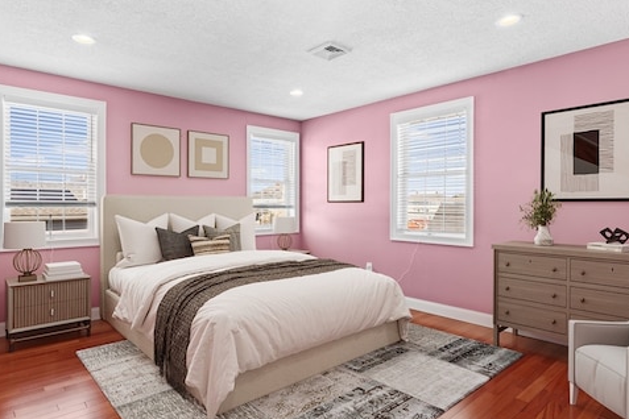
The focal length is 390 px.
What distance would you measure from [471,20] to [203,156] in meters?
3.42

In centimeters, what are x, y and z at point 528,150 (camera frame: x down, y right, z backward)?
(-57, 205, -403)

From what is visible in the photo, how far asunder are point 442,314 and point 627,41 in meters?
3.04

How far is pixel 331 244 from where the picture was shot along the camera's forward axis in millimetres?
5895

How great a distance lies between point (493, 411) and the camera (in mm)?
2545

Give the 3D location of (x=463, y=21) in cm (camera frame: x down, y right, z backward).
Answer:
(-139, 108, -302)

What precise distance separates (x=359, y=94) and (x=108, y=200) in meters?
3.16

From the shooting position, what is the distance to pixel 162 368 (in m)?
2.75

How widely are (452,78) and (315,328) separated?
3.11 m

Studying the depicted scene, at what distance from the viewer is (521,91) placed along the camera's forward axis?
405cm

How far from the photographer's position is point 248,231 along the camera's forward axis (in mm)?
4800

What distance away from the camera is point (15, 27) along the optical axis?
2793 millimetres

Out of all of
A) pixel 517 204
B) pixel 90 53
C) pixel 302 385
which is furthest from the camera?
pixel 517 204

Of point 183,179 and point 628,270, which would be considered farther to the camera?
point 183,179

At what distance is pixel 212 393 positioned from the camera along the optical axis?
2231mm

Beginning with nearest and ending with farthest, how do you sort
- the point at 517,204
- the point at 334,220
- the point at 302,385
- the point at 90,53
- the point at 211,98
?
the point at 302,385 → the point at 90,53 → the point at 517,204 → the point at 211,98 → the point at 334,220

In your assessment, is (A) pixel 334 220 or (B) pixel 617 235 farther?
(A) pixel 334 220

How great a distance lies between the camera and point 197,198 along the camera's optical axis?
15.6 feet

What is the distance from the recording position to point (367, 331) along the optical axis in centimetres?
335

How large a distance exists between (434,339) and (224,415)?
2.22 metres

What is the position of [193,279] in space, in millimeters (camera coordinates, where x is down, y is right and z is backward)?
(542, -938, -2942)

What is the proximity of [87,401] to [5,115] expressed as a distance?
290cm

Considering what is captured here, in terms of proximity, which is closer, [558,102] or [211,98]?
[558,102]
